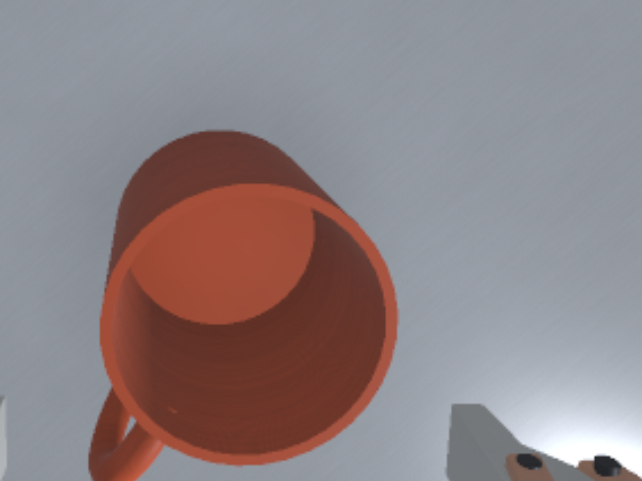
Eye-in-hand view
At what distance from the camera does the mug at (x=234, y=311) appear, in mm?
262 mm
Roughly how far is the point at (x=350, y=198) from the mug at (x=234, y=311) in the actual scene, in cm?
5.9 cm
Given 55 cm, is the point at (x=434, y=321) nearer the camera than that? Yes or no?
Yes
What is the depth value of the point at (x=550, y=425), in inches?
12.2 in
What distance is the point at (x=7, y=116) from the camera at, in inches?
8.9 in
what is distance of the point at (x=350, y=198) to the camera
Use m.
0.263 m
